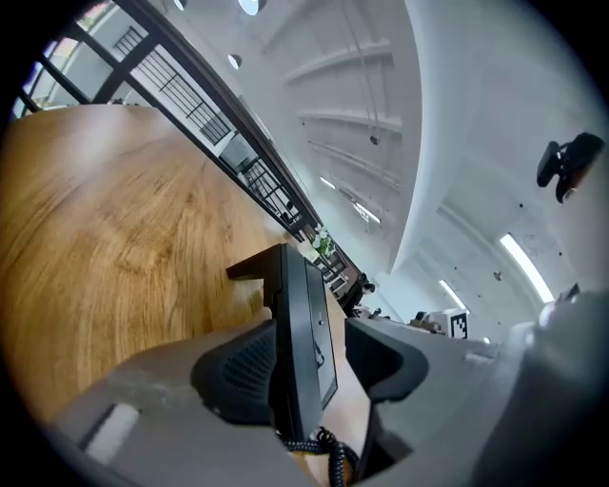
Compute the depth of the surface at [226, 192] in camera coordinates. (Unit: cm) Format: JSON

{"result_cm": 38.5}

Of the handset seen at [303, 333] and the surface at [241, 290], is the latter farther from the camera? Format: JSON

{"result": true}

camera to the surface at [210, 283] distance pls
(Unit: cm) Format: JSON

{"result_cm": 15.0}

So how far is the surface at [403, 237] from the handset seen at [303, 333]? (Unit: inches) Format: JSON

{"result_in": 106.4}

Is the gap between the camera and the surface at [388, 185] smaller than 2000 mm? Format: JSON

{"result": false}

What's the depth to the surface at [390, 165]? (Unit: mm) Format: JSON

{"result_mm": 2735}

